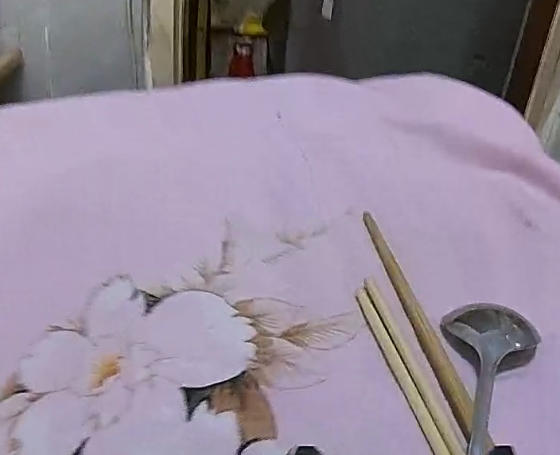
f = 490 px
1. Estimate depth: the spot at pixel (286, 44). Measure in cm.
about 154.8 cm
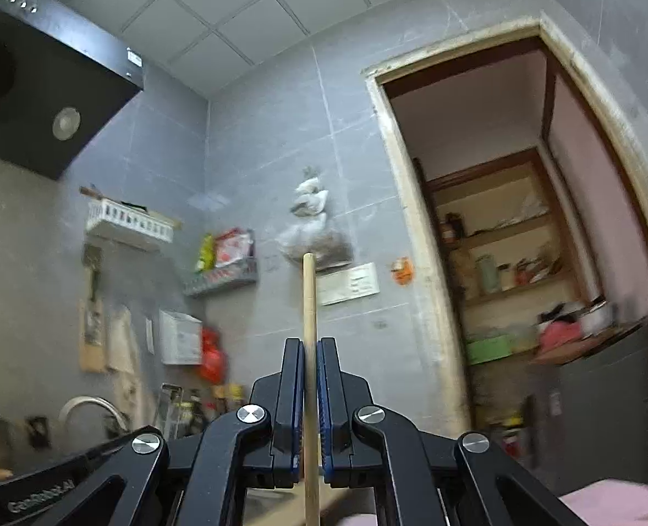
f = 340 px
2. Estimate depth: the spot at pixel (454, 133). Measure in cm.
about 206.8 cm
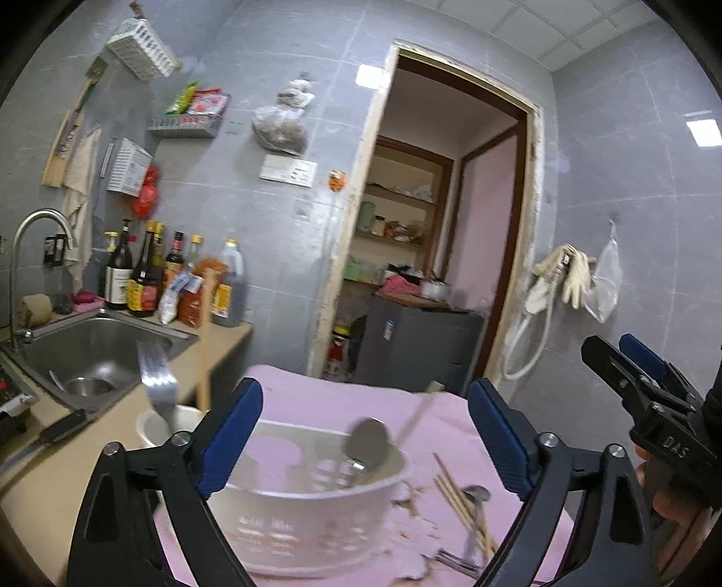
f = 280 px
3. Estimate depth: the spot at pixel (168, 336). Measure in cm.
about 55.0 cm
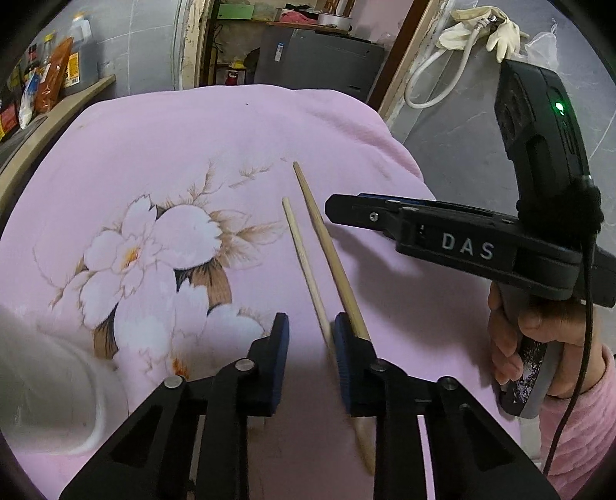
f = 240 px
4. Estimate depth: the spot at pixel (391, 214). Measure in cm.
about 11.3 cm
